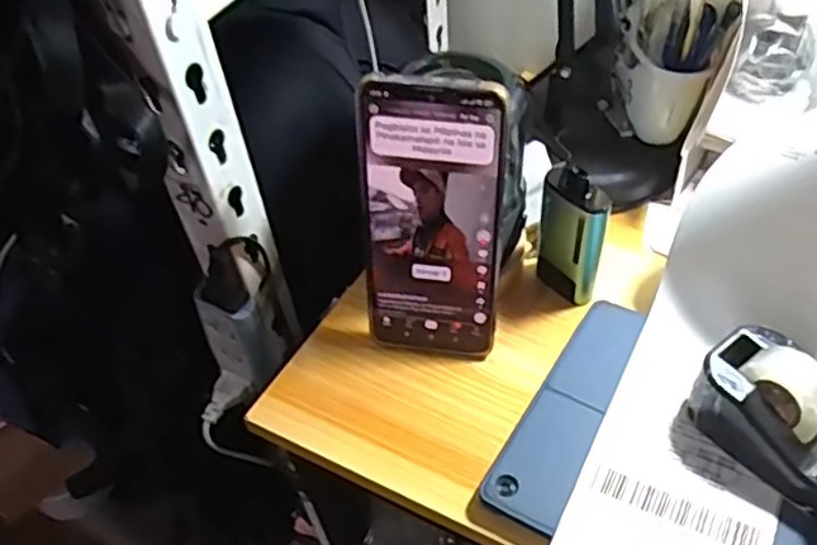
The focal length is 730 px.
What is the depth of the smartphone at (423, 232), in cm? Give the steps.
Opposite edges: (436, 77), (427, 351)
True size parallel to the image plane ≈ 15.4 cm
Size in pixels = √((436 - 427)² + (351 - 77)²) = 274 px
Depth = focal length × true size / size in pixels = 730 × 15.4 / 274 = 41.0 cm
